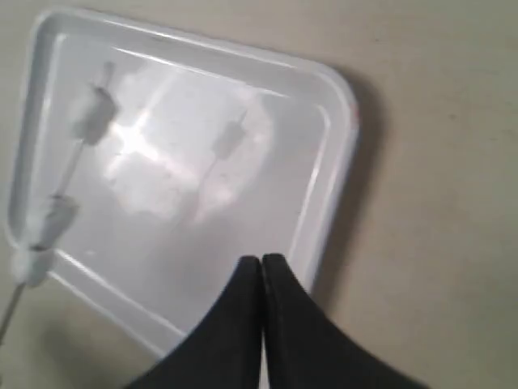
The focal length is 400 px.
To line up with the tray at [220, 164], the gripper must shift left.
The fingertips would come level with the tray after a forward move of 4.8 inches.
